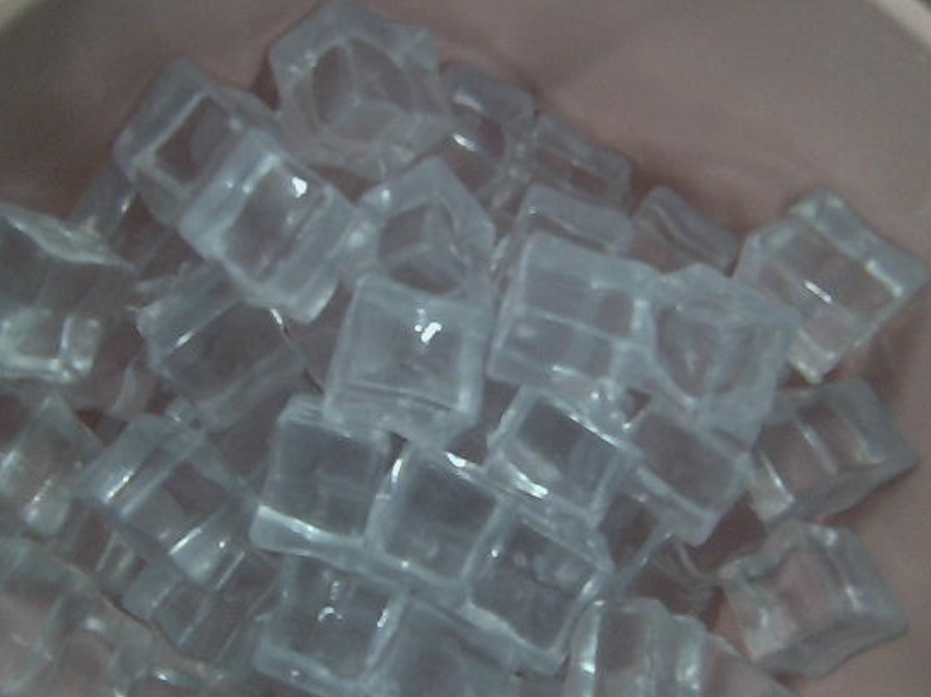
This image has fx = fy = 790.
Query: What's the actual width across the ice at (813, 603)? Answer in a sentence.
Result: In reality, the ice at (813, 603) is 0.028 m wide.
Query: What's the z-distance of the ice at (813, 603) from the camera? Answer in a sentence.
Result: From the viewpoint of this photo, the ice at (813, 603) is 0.151 m away.
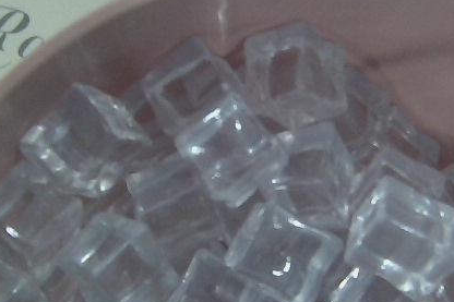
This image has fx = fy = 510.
Query: What's the z-distance of the ice at (295, 68) from the camera? Answer in a sentence.
Result: From the viewpoint of this photo, the ice at (295, 68) is 0.140 m away.
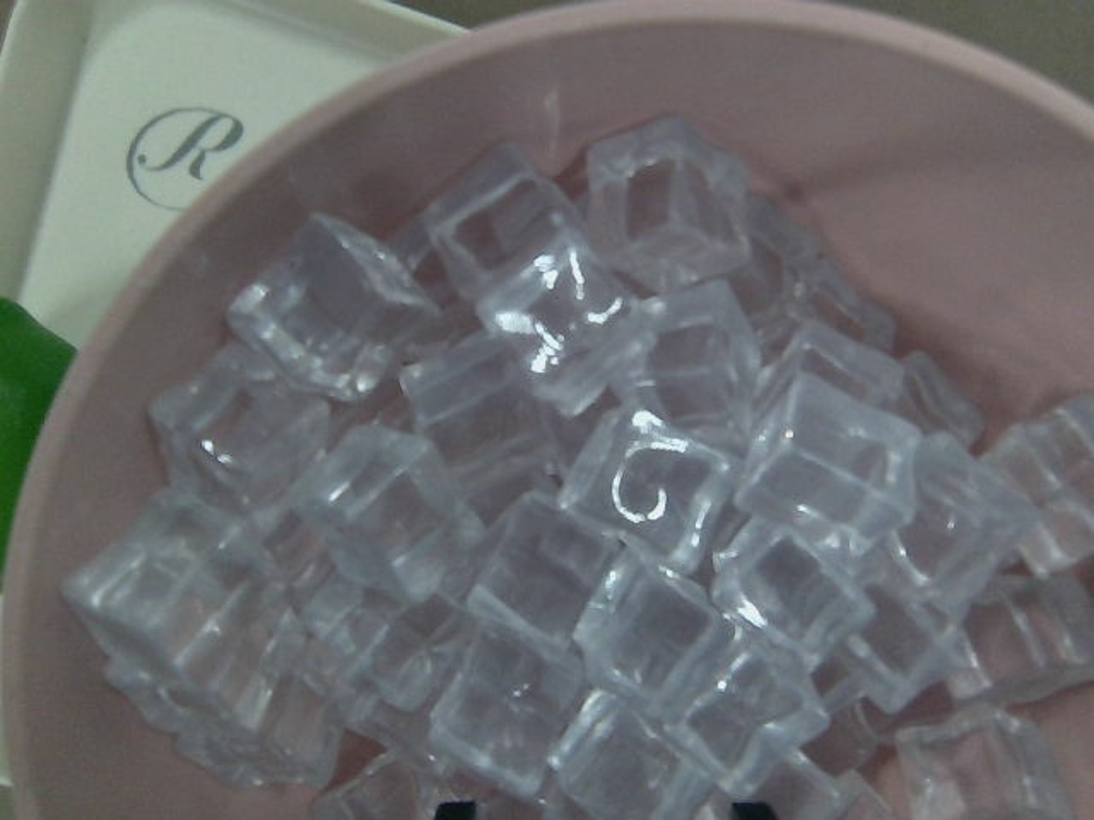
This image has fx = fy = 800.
Query: What's the z-distance of the ice at (332, 308) from the camera? Answer in a sentence.
Result: From the viewpoint of this photo, the ice at (332, 308) is 0.131 m away.
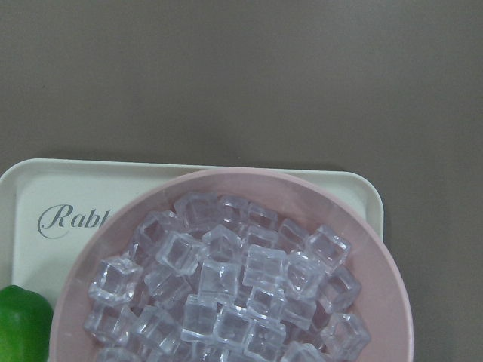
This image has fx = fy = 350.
Query: What's the z-distance of the ice at (118, 274) from the camera? Answer in a sentence.
Result: From the viewpoint of this photo, the ice at (118, 274) is 0.211 m away.
